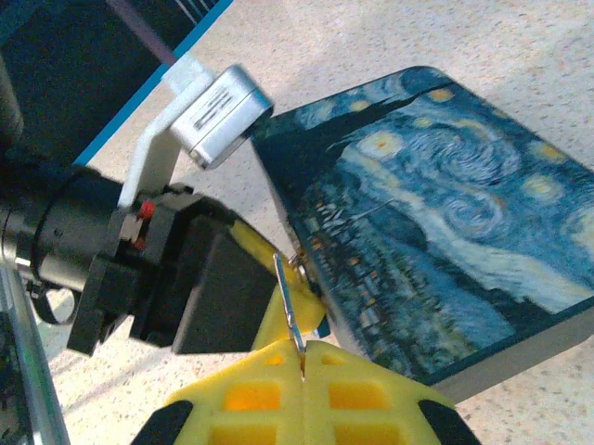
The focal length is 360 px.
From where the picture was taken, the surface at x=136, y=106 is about 63.5 cm away.
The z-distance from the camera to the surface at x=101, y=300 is 13.5 cm.
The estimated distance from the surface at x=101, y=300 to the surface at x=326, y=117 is 15.3 cm.
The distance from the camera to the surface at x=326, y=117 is 21.6 cm.
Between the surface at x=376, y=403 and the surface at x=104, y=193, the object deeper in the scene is the surface at x=104, y=193.
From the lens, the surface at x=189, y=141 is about 15.3 cm away.
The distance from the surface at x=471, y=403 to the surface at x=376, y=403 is 16.0 cm.
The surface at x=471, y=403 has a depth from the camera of 19.6 cm.
